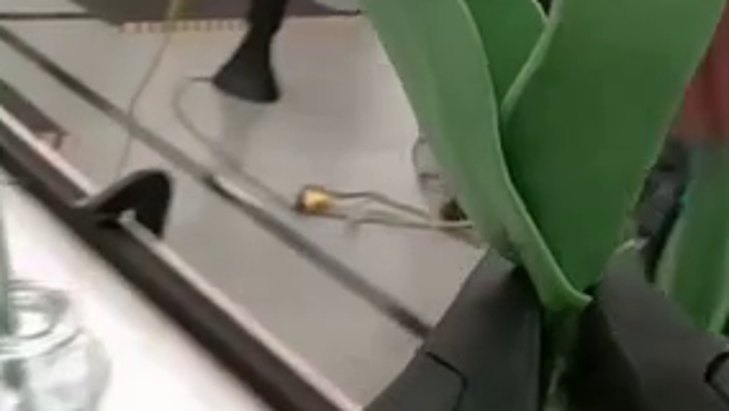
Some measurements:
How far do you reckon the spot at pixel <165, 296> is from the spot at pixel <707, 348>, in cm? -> about 49.0 cm
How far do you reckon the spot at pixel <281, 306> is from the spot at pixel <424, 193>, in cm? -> about 92.9 cm
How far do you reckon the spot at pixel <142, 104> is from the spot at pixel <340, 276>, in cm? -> about 105.6 cm
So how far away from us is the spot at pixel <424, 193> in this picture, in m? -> about 2.915 m
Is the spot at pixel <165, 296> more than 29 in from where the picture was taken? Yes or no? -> no
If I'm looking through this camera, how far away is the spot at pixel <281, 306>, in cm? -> about 213.7 cm
